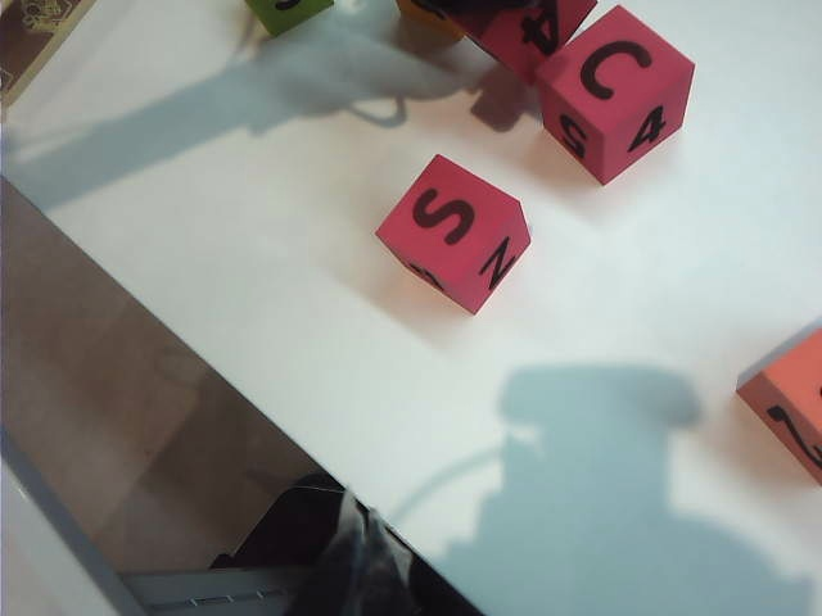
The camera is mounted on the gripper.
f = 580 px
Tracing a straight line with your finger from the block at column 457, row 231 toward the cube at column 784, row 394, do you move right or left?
right
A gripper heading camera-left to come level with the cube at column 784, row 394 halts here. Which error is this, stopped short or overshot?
overshot
